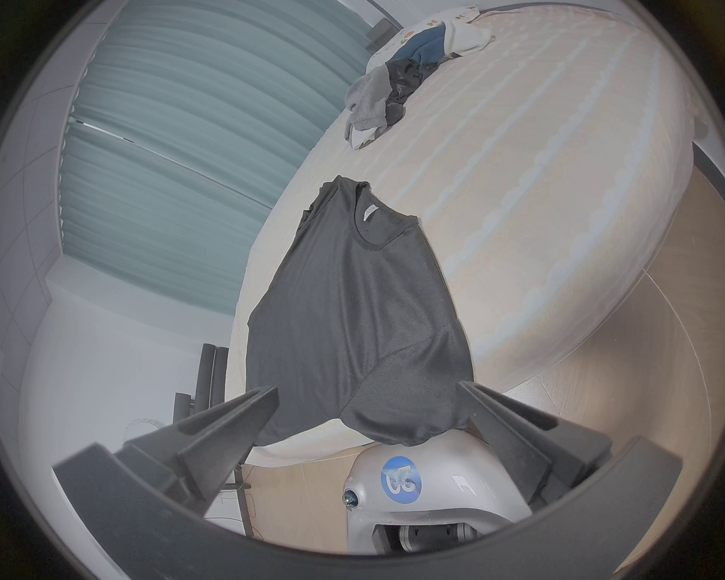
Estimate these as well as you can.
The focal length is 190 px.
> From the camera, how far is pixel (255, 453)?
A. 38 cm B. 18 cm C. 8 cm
A
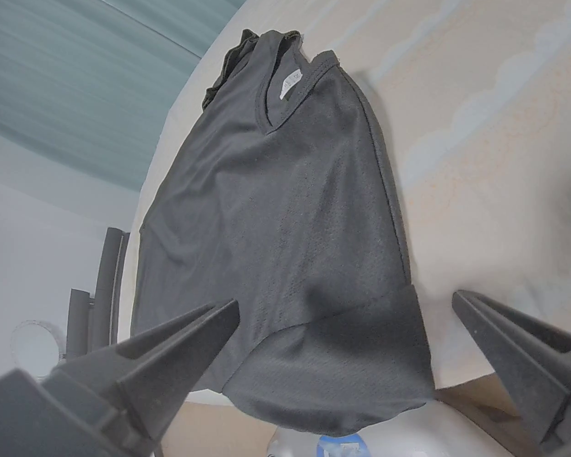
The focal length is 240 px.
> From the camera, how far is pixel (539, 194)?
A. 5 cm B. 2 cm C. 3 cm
A
